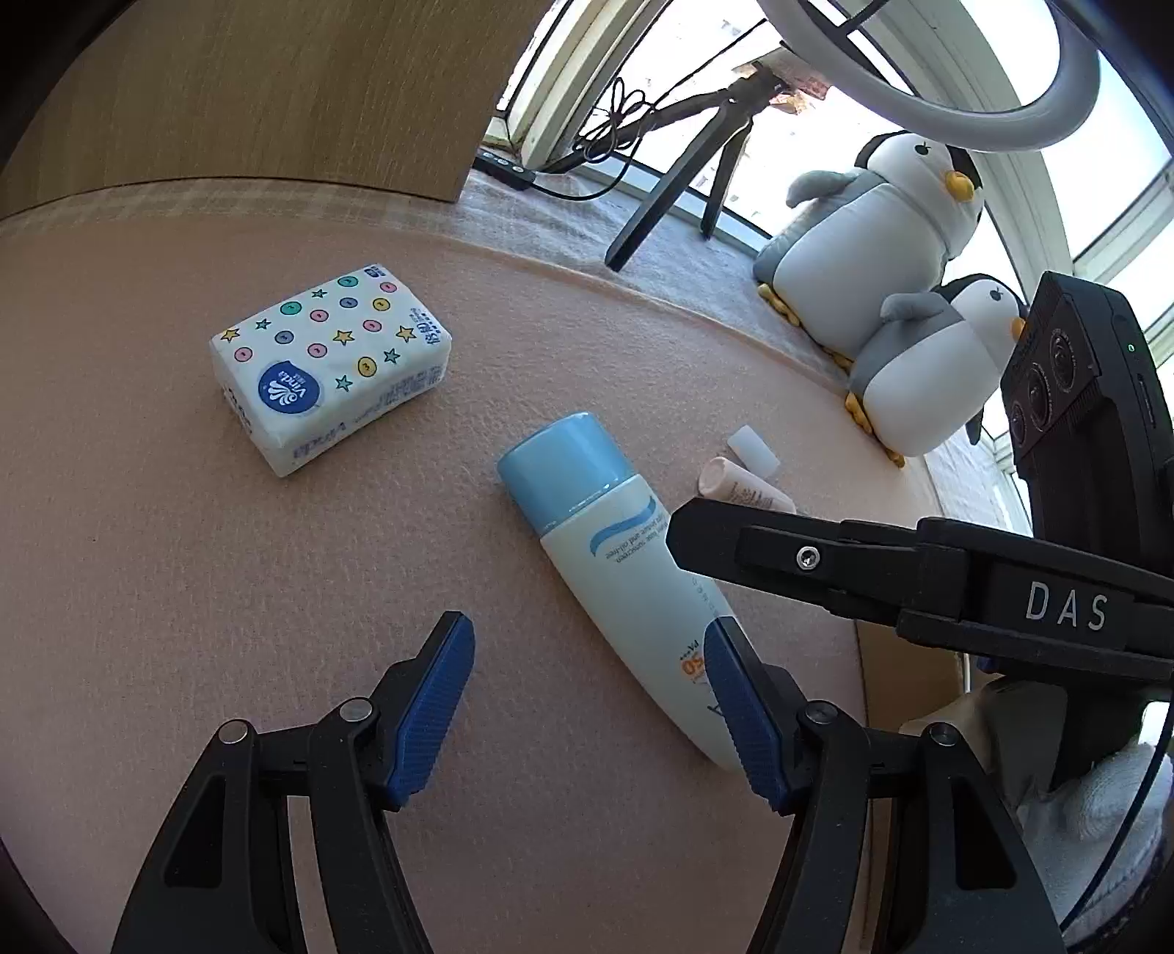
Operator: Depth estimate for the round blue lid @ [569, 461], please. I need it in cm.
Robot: 14.6 centimeters
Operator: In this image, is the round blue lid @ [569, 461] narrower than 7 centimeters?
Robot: yep
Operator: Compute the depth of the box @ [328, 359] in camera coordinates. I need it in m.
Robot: 0.119 meters
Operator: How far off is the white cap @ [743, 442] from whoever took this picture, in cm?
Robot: 23.3 centimeters
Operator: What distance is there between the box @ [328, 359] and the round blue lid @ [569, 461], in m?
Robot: 0.086 meters
